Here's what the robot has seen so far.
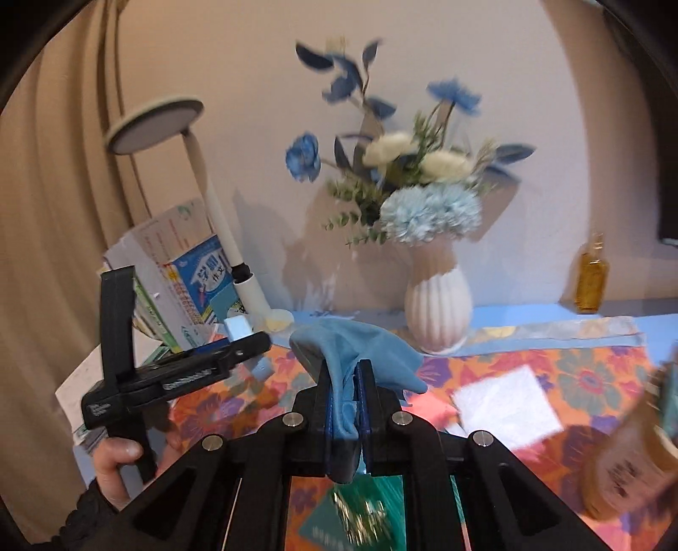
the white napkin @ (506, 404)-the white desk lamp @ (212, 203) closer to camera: The white napkin
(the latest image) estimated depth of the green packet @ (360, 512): 16.3 cm
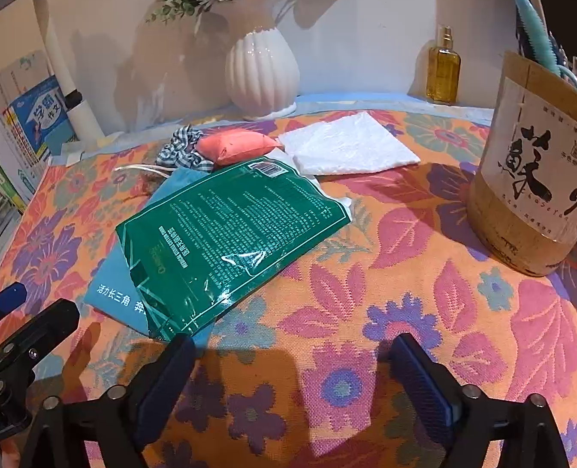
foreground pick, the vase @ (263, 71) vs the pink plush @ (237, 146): The pink plush
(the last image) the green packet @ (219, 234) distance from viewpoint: 14.4 cm
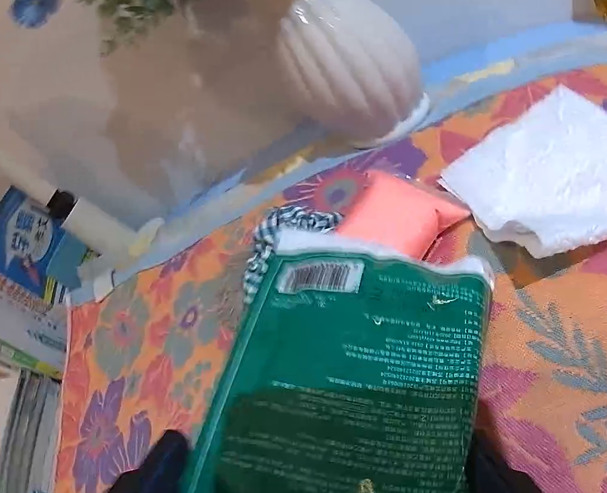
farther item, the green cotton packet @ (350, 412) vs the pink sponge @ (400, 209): The pink sponge
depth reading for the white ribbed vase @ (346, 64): 20.5 cm
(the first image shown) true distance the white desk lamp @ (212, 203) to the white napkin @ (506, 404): 51.7 cm
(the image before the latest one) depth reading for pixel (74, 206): 25.6 cm
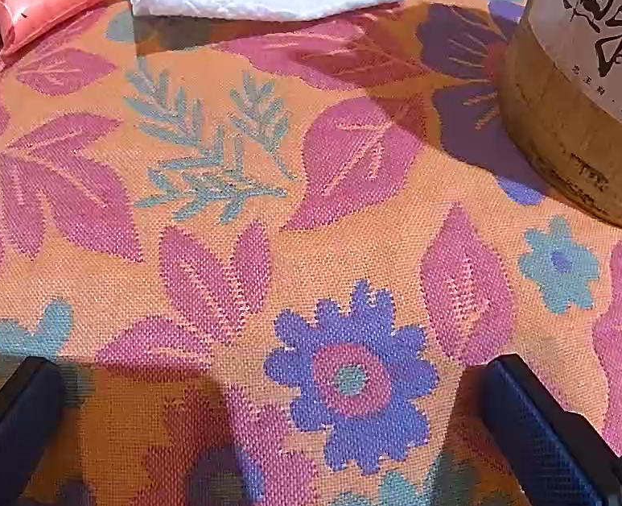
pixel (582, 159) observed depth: 13.1 cm
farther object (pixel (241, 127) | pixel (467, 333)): Pixel (241, 127)
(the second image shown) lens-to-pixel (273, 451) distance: 8.3 cm
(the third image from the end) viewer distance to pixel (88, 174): 30.1 cm
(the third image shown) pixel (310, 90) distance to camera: 22.4 cm
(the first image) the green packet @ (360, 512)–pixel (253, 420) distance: 20.1 cm
